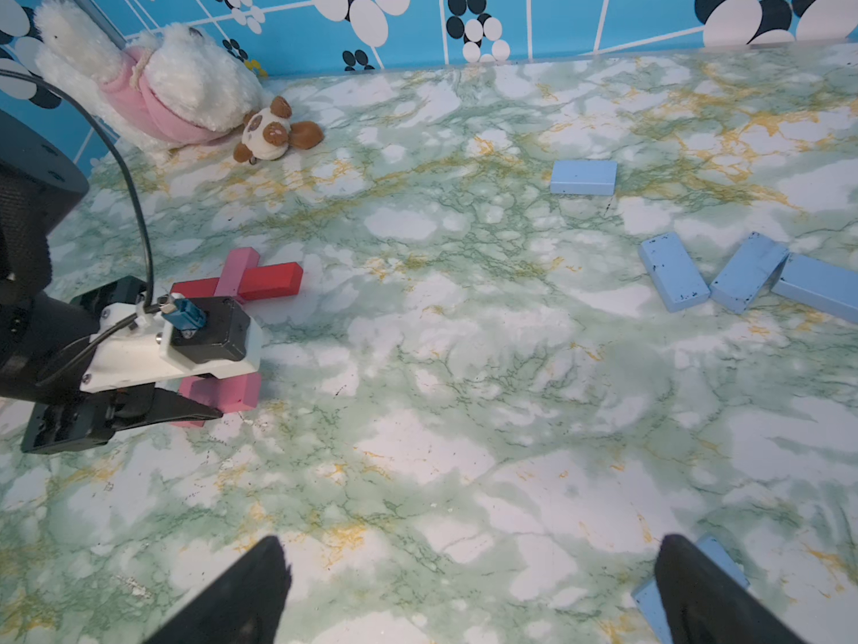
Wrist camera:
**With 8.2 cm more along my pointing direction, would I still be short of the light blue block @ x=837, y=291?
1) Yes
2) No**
1) Yes

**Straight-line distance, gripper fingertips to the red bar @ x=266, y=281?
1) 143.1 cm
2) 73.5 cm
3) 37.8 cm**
3) 37.8 cm

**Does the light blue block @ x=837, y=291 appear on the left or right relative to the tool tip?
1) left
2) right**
2) right

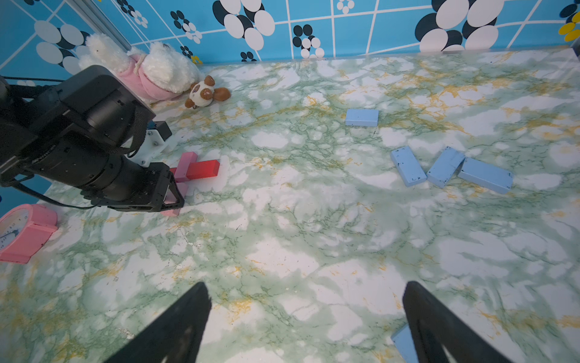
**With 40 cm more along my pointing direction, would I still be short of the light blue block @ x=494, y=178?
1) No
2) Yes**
1) No

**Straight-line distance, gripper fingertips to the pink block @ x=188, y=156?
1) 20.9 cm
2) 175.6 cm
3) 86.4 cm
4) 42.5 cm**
4) 42.5 cm

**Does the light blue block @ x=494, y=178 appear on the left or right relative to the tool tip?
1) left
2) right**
2) right

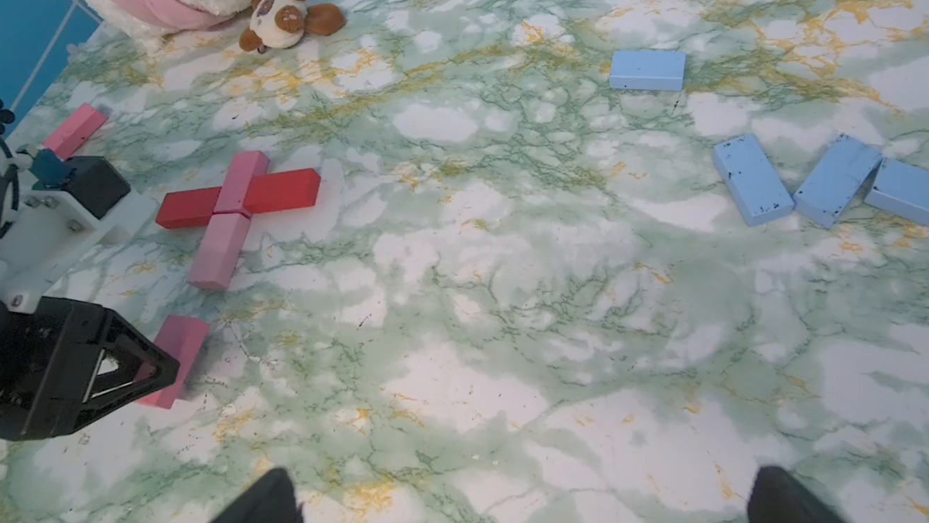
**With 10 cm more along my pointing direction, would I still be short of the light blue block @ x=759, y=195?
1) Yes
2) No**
1) Yes

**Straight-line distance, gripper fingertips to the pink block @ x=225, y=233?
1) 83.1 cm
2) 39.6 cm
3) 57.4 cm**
2) 39.6 cm

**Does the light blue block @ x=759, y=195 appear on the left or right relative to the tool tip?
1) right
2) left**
1) right

